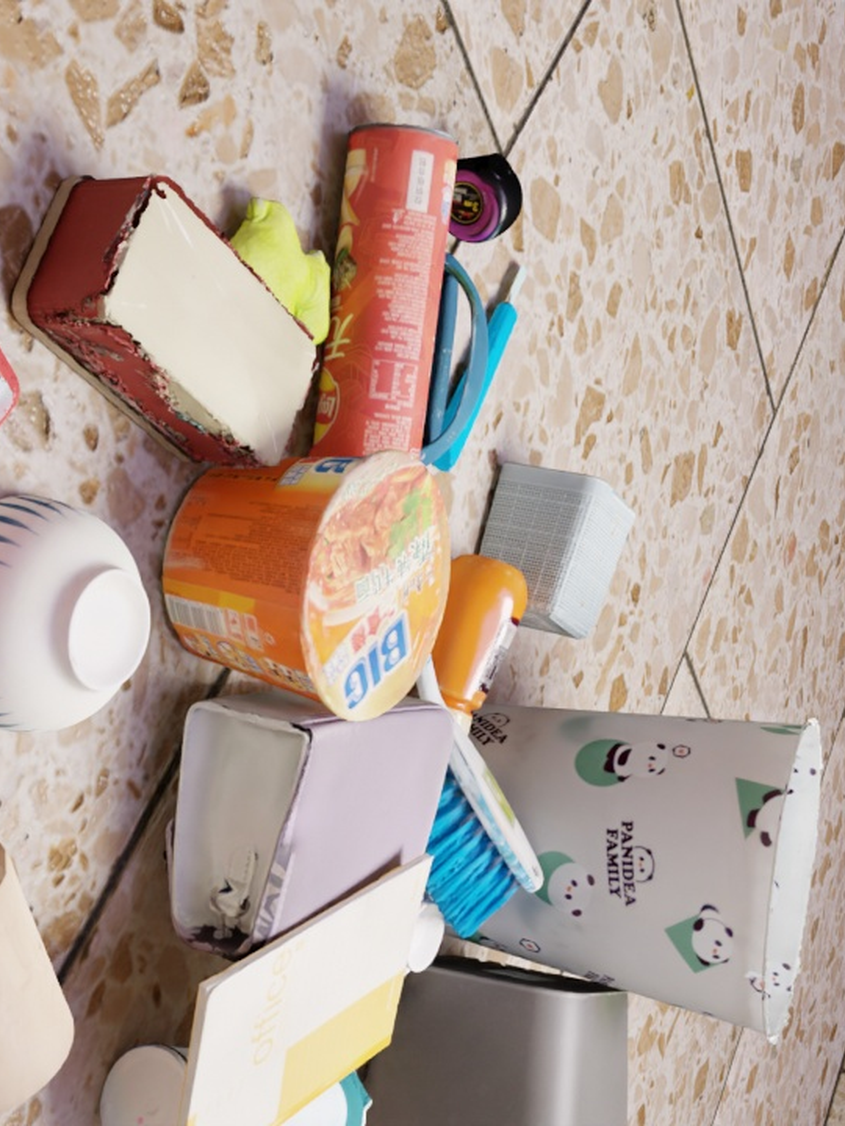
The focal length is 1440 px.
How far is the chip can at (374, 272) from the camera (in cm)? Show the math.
Opposite edges: (406, 125), (365, 455)
True size parallel to the image plane: about 20.4 cm
Size in pixels = sqrt((406 - 365)^2 + (455 - 125)^2) = 333 px
Depth = focal length * true size / size in pixels = 1440 * 20.4 / 333 = 88.2 cm
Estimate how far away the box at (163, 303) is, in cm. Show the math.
Opposite edges: (45, 214), (297, 423)
True size parallel to the image plane: about 16.7 cm
Size in pixels = sqrt((297 - 45)^2 + (423 - 214)^2) = 327 px
Depth = focal length * true size / size in pixels = 1440 * 16.7 / 327 = 73.5 cm
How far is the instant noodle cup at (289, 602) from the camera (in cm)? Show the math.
Opposite edges: (160, 580), (450, 580)
True size parallel to the image plane: about 16.4 cm
Size in pixels = 450 - 160 = 290 px
Depth = focal length * true size / size in pixels = 1440 * 16.4 / 290 = 81.4 cm
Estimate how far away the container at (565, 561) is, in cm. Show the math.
Opposite edges: (574, 472), (530, 628)
True size parallel to the image plane: about 12.6 cm
Size in pixels = sqrt((574 - 530)^2 + (628 - 472)^2) = 162 px
Depth = focal length * true size / size in pixels = 1440 * 12.6 / 162 = 112.0 cm
